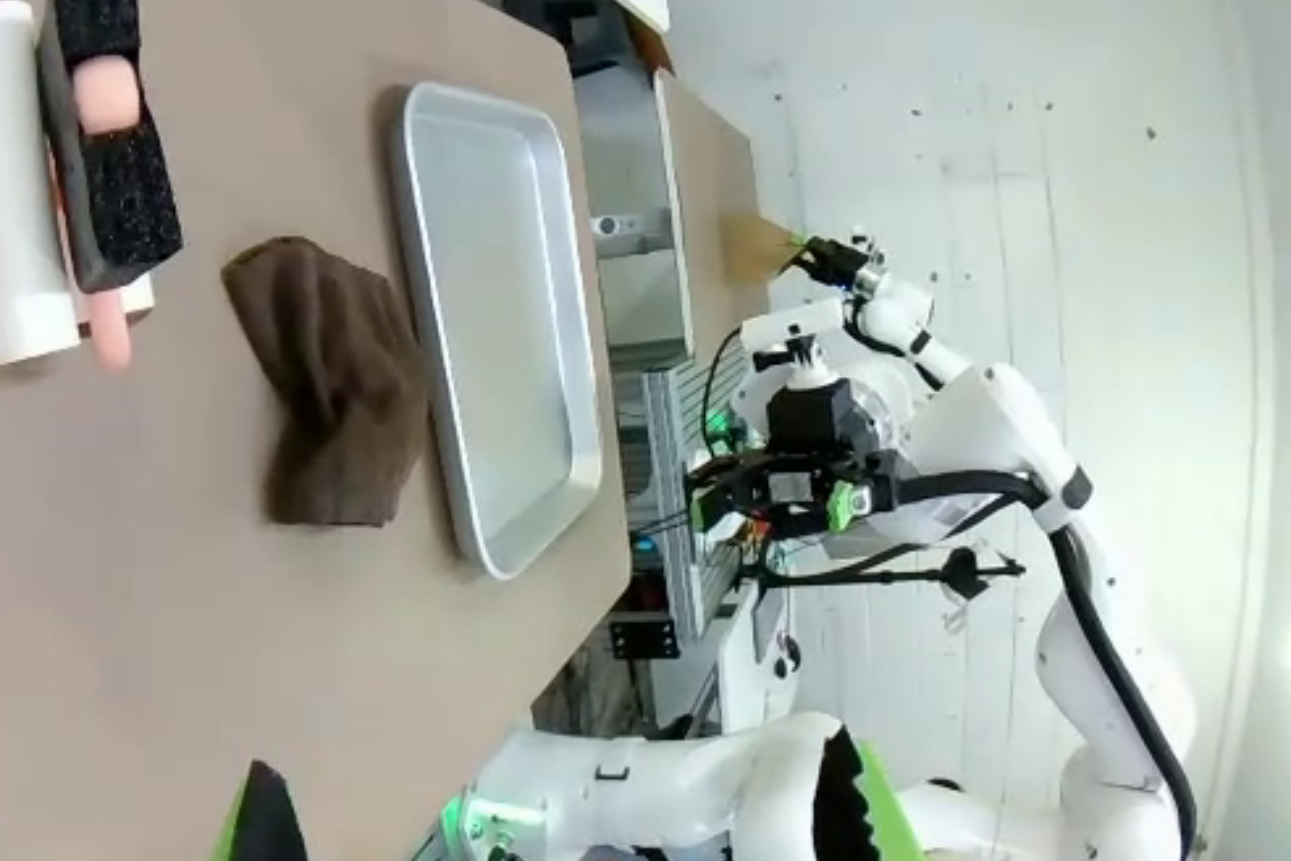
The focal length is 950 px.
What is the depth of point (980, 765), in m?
3.96
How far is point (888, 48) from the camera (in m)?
3.40
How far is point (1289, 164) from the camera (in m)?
2.47
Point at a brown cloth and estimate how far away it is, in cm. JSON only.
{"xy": [331, 332], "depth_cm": 51.4}
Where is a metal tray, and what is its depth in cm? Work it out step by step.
Position in the image: (494, 266)
Opposite edges: (468, 93), (539, 555)
Apparent span = sqrt((539 - 468)^2 + (555 - 93)^2) = 467 px
Actual span ≈ 37.2 cm
Distance from the camera = focal length * actual span / apparent span = 950 * 37.2 / 467 = 75.7 cm
